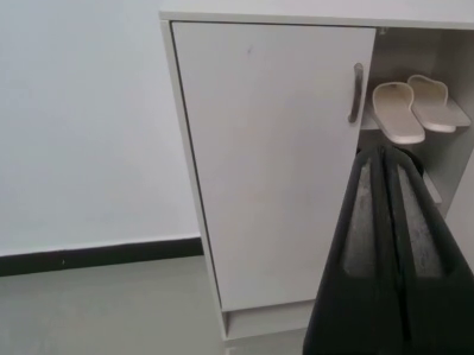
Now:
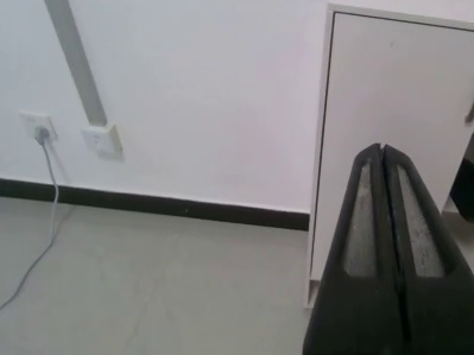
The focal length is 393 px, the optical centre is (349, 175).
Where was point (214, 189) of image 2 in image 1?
[92, 231]
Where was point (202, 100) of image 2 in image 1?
[49, 133]
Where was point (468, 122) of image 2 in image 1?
[352, 122]
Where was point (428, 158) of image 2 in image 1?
[318, 165]
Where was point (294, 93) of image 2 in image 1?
[162, 110]
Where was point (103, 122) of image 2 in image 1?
out of view
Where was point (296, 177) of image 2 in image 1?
[188, 200]
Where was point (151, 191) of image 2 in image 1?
[9, 249]
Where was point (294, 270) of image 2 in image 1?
[205, 300]
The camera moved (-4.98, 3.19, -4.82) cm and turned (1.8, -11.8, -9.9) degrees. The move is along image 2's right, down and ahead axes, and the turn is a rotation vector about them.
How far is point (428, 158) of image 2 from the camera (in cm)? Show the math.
Match in image 1: (318, 165)
Lens distortion: small
With the camera's turn undone = (318, 165) rotated by (-1.8, 11.8, 9.9) degrees = (400, 179)
Shift in x = 400 − 428 = -28 px
Pixels from centre = 400 − 349 = 51 px
Depth = (focal length × move right − pixels from centre × move ahead) / shift = (393 × (-4.98) − 51 × (-4.82)) / (-28) = (-1957.14 − (-245.82)) / (-28) = -1711.32 / (-28) = 61.1 cm
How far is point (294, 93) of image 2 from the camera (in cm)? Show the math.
Match in image 1: (162, 110)
Lens distortion: small
With the camera's turn undone = (162, 110) rotated by (-1.8, 11.8, 9.9) degrees = (265, 104)
Shift in x = 265 − 294 = -29 px
Pixels from centre = 265 − 349 = -84 px
Depth = (focal length × move right − pixels from centre × move ahead) / shift = (393 × (-4.98) − (-84) × (-4.82)) / (-29) = (-1957.14 − 404.88) / (-29) = -2362.02 / (-29) = 81.4 cm
